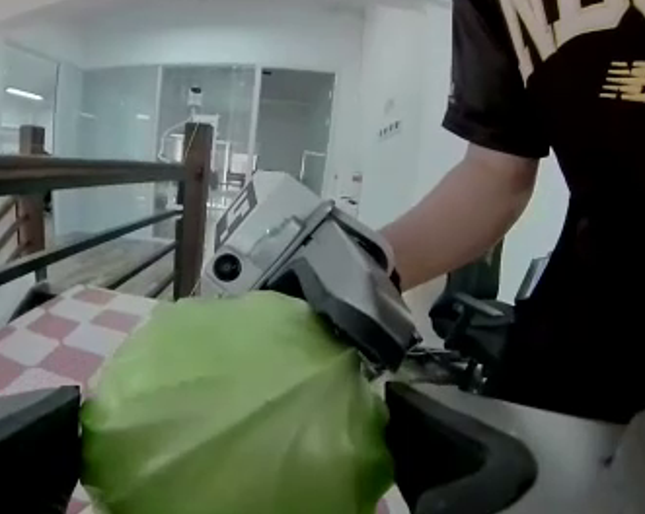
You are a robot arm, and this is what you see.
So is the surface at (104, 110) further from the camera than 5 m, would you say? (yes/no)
No
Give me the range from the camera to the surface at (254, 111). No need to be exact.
3.3 m
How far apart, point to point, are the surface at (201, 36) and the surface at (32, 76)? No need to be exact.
2.2 m
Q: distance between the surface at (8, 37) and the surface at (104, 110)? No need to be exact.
1.6 m
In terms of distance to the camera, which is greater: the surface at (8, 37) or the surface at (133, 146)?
The surface at (133, 146)
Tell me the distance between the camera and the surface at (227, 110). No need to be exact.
3.3 m
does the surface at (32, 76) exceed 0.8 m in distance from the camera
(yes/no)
Yes
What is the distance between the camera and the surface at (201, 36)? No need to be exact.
2.7 m
